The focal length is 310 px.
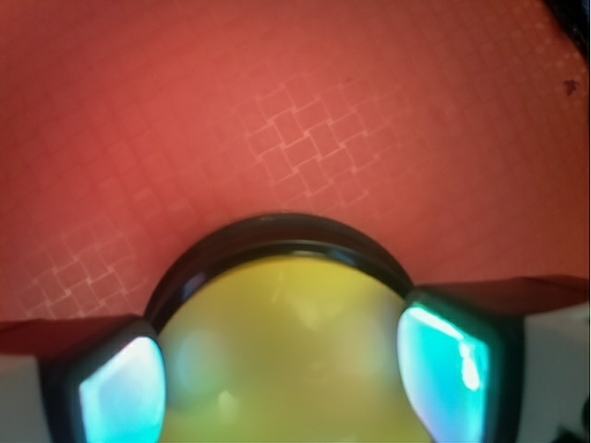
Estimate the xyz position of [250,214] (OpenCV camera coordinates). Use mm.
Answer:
(-9, -4, 96)

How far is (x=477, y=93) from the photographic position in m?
0.10

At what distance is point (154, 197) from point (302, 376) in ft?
0.22

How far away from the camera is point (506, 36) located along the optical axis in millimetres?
97

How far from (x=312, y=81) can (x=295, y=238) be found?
0.05 metres

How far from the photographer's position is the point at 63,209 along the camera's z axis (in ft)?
0.30

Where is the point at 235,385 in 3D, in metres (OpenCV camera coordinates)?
(-0.011, 0.037, 0.070)

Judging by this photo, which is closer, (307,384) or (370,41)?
(307,384)

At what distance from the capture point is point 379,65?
0.311 ft

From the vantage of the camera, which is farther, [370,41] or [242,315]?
[370,41]

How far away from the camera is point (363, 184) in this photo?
0.10 metres

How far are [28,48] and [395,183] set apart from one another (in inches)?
4.96

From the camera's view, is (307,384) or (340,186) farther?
(340,186)

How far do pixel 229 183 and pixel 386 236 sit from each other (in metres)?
0.05

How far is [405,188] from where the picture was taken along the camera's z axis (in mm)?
99

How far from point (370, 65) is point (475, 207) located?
0.06 m

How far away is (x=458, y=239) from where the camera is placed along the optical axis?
10.2cm

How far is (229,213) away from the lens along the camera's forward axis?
3.75 inches

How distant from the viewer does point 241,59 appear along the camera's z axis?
9.2cm

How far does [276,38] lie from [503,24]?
3.20 inches

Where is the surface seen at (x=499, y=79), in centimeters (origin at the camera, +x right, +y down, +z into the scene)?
(7.5, -5.0, 9.8)
